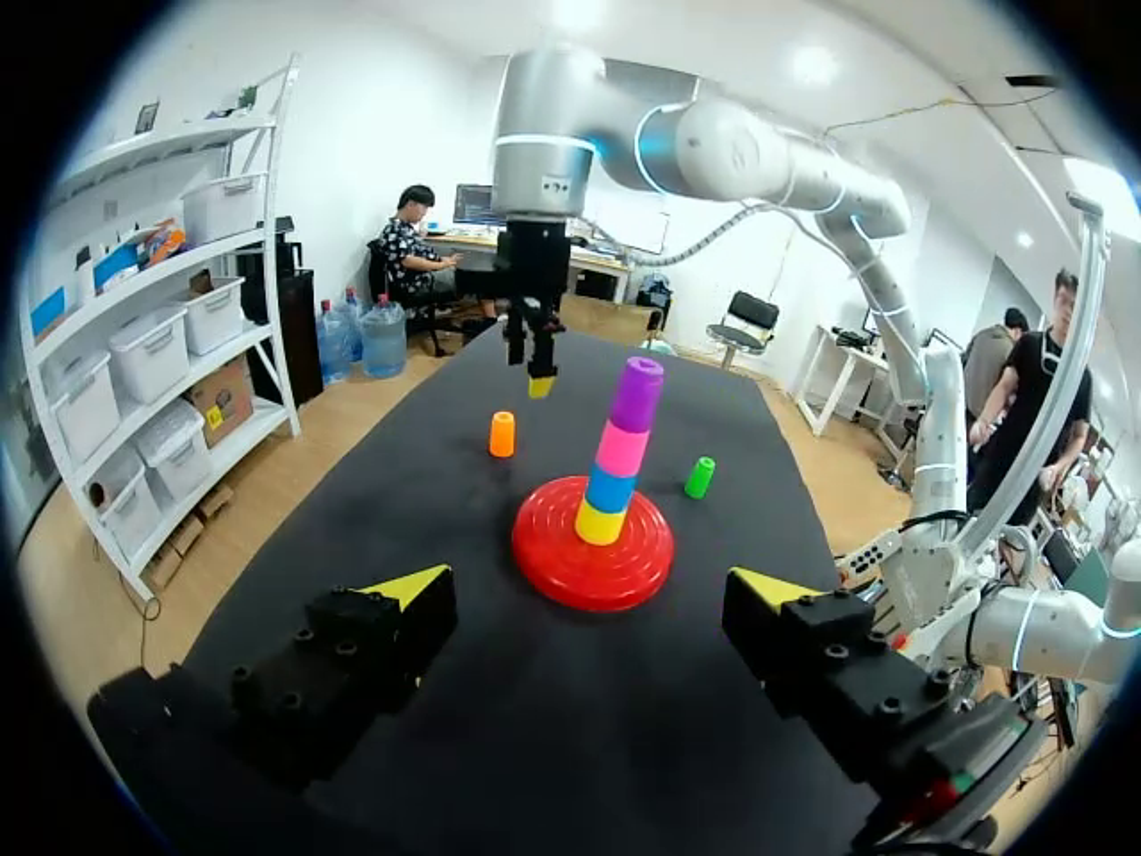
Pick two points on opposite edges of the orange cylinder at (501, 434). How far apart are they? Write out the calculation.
Actual span ≈ 6.2 cm
Edges: (500, 458), (504, 411)
Span in pixels = √((504 - 500)² + (458 - 411)²) = 47 px
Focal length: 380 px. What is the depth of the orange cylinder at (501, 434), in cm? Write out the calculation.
Depth = focal length × actual span / span in pixels = 380 × 6.2 / 47 = 50.1 cm
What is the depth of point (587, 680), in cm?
26.7
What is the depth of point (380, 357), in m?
1.815
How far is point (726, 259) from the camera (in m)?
2.596
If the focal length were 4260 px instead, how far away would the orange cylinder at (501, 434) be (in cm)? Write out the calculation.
Depth = focal length × actual span / span in pixels = 4260 × 6.2 / 47 = 562.0 cm
